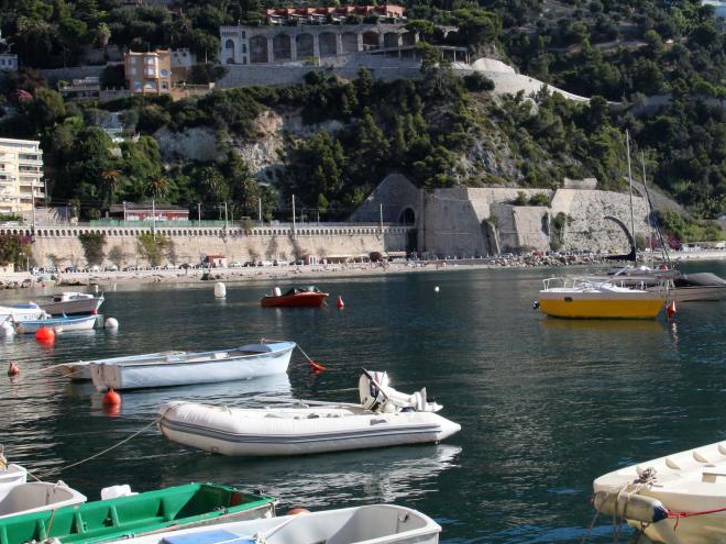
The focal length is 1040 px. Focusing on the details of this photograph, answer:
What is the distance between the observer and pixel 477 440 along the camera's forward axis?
21.4 metres

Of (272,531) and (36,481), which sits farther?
(36,481)

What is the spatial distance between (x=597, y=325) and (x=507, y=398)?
19.5m

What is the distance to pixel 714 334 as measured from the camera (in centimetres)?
3885

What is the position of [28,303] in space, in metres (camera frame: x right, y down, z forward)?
(-17.07, 1.66, 56.36)

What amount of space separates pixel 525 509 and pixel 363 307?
151 feet

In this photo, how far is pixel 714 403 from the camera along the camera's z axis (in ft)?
78.1

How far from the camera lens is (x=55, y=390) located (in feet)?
105

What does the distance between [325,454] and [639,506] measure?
29.1 ft

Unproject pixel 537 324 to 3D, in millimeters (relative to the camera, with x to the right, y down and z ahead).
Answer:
(7758, 2363, 45879)

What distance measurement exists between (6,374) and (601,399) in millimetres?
21339

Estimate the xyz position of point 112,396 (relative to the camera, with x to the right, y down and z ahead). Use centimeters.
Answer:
(-646, 325, 2827)

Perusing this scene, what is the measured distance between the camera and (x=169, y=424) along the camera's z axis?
21.5 metres

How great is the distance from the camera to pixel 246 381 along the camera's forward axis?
31.5m

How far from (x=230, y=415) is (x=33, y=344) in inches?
1133

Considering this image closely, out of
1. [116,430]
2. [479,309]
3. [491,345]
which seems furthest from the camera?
[479,309]

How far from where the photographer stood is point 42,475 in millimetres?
19993

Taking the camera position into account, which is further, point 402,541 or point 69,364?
point 69,364

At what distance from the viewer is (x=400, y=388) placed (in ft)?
96.7

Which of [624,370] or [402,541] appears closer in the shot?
[402,541]

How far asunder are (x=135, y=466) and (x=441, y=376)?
41.5ft

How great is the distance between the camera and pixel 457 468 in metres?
18.9

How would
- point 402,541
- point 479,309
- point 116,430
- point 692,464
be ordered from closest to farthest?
point 402,541 → point 692,464 → point 116,430 → point 479,309
